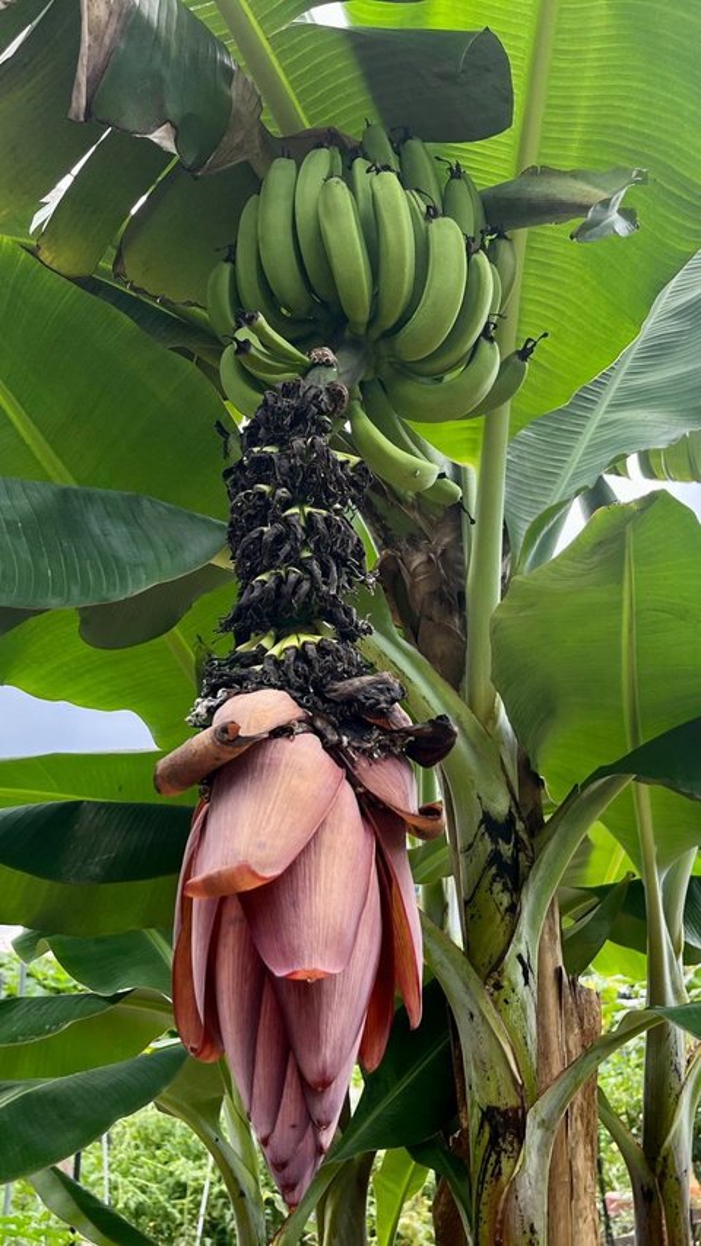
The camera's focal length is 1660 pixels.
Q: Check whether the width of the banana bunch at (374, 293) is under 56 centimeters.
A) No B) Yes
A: B)
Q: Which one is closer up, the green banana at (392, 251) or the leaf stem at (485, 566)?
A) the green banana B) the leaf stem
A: A)
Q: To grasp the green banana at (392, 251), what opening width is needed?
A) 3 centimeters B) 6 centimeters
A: A)
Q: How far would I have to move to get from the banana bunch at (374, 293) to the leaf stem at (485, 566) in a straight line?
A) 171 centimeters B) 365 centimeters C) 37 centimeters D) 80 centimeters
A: C)
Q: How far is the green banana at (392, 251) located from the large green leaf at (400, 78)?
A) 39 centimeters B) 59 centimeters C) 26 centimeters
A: C)
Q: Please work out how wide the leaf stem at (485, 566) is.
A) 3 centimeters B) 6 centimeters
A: A)
